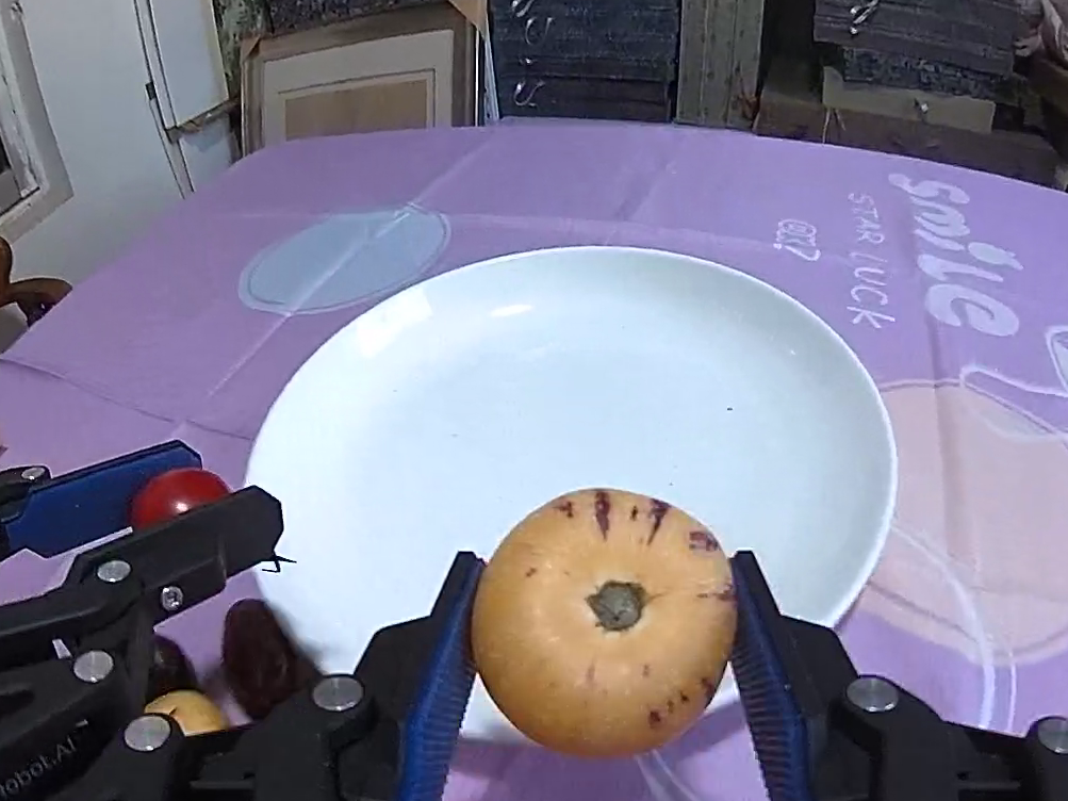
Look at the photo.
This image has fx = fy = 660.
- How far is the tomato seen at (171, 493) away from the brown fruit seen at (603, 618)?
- The distance is about 114 mm.
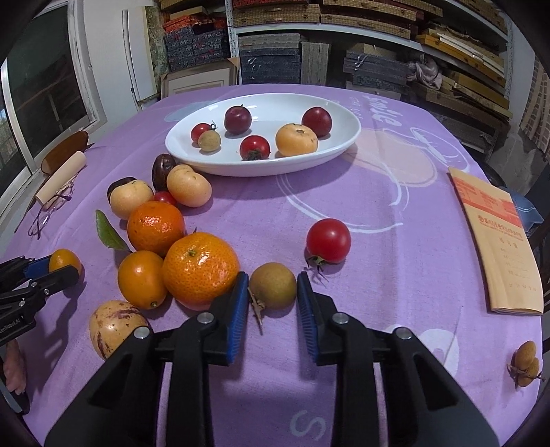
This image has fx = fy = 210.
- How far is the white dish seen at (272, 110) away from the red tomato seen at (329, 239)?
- The distance is about 290 mm.
